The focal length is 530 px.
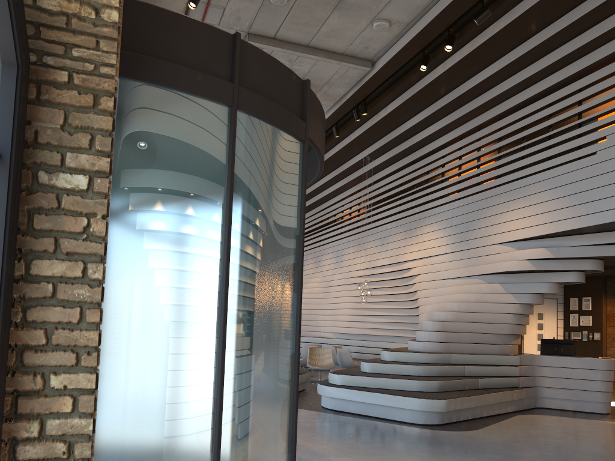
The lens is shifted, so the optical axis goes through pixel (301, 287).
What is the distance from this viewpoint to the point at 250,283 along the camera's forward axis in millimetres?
2784

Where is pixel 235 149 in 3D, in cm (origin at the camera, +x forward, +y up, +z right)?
(273, 71, -34)

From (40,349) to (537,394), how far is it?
895 centimetres

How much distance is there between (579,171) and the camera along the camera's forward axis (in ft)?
26.0

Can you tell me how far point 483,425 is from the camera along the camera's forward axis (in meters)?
7.29

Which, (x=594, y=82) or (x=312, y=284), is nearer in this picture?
(x=594, y=82)

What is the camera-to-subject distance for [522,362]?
9137mm

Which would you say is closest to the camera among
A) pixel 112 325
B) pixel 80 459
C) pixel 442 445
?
pixel 80 459

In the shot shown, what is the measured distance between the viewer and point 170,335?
2.48 m

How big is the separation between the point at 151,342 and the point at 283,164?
126cm

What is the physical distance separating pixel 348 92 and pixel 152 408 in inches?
382

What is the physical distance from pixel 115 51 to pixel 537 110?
858 cm

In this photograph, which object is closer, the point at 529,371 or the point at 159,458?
the point at 159,458

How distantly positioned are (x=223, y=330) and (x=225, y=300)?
0.15m

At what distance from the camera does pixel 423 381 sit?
771 cm

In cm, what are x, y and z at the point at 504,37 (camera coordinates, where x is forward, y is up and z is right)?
(806, 381, 310)

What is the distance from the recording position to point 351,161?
1417cm

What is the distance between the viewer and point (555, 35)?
7.63 m

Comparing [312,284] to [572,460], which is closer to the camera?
[572,460]

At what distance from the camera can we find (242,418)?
273cm

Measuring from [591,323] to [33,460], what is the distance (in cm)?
1140

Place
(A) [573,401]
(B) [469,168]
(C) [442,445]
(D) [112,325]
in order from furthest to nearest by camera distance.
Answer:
(B) [469,168] → (A) [573,401] → (C) [442,445] → (D) [112,325]

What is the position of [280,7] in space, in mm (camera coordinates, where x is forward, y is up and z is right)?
(8149, 4315, -326)
